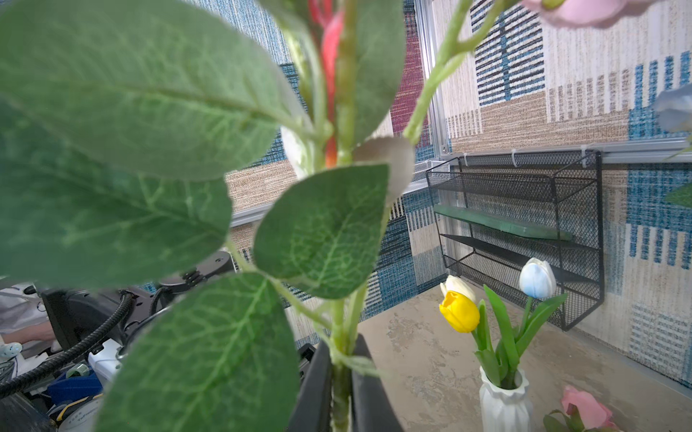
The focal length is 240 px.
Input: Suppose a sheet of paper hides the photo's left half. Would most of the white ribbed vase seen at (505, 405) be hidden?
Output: no
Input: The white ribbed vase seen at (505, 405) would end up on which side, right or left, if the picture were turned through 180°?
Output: left
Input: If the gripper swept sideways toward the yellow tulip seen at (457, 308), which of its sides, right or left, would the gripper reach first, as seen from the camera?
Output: left
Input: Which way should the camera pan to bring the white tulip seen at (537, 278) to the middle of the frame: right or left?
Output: right
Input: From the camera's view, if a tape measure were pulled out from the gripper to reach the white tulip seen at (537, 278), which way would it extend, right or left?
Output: right
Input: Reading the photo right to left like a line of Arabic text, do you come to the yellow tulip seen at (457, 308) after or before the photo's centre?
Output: before
